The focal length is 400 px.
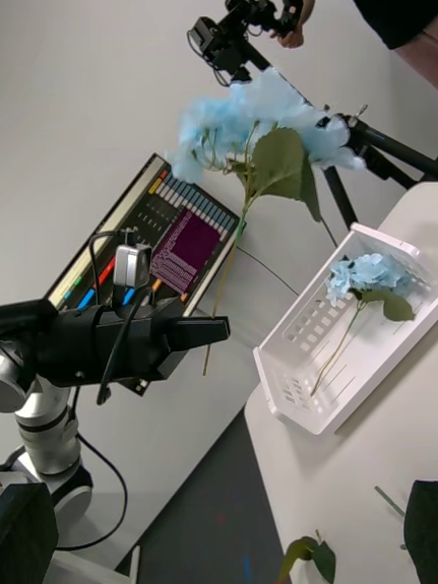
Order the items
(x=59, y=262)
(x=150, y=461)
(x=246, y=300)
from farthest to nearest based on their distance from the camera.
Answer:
1. (x=150, y=461)
2. (x=246, y=300)
3. (x=59, y=262)

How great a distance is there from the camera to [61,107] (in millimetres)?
2027

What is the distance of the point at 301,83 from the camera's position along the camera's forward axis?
2.183 metres

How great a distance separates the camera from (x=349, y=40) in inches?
83.99

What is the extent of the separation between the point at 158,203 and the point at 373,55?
1433 mm

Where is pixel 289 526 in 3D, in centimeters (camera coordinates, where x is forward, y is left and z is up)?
(68.1, -12.2, -40.7)

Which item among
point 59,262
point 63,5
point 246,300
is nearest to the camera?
point 63,5

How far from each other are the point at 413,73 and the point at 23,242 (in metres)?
2.370

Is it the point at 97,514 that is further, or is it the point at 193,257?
the point at 97,514

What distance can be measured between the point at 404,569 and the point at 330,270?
525mm

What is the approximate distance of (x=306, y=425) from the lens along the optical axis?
705 mm

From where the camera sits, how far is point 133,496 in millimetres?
2912

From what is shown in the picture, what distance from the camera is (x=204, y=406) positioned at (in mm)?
2726

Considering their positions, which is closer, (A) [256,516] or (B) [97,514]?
(A) [256,516]

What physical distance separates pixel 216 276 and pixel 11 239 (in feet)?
3.808

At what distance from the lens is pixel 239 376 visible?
2.675 m

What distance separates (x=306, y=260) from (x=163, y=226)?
91.0cm

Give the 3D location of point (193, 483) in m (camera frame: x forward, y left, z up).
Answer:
(2.806, 0.180, -1.365)

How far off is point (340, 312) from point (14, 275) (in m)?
1.984

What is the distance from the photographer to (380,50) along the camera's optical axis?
2169 millimetres

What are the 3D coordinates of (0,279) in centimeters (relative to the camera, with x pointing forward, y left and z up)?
(226.4, 124.2, 6.9)

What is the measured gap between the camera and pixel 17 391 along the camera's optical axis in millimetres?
400
